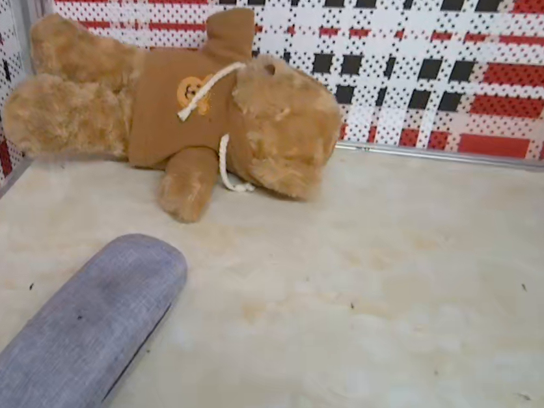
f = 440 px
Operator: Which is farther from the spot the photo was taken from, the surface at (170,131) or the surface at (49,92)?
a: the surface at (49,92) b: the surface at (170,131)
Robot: b
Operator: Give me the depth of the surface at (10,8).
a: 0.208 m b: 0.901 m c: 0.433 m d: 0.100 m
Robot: c
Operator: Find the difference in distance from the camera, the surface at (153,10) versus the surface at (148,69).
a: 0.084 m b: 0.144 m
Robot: a
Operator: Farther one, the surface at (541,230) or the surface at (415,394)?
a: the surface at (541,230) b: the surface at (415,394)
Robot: a
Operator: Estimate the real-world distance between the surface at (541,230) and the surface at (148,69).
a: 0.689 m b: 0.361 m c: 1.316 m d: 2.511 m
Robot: b
